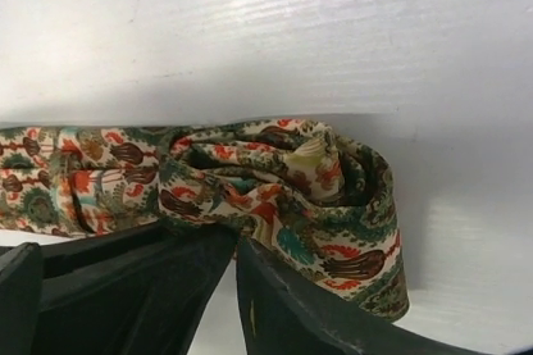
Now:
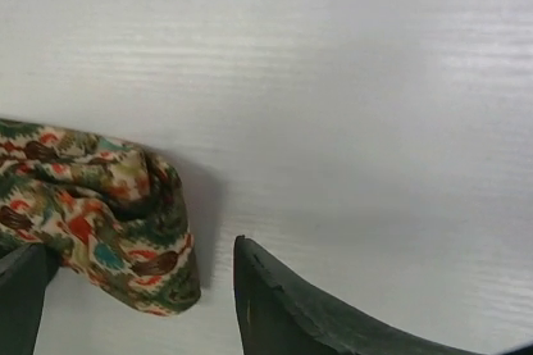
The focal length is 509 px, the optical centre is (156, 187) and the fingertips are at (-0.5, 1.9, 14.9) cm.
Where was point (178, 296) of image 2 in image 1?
[377, 308]
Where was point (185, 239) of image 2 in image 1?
[395, 236]
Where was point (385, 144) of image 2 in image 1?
out of view
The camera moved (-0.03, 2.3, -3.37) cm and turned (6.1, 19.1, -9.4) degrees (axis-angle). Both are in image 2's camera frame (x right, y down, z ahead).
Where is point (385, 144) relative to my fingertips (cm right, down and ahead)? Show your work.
Same point in image 1: out of view, so can't triangulate
Depth ≈ 17.6 cm
Right of the camera = (x - centre x) · depth / focal length = (385 - 156) · 17.6 / 509 = 7.9 cm
Down from the camera = (y - centre y) · depth / focal length = (144 - 187) · 17.6 / 509 = -1.5 cm
Offset = (right, down, depth) - fingertips = (7.9, -1.5, 17.6) - (-0.5, 1.9, 14.9) = (8.4, -3.4, 2.7) cm
Between the fingers? no
